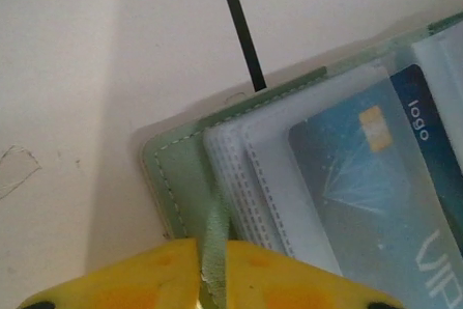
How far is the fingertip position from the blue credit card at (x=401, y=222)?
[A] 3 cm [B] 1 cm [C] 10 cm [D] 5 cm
D
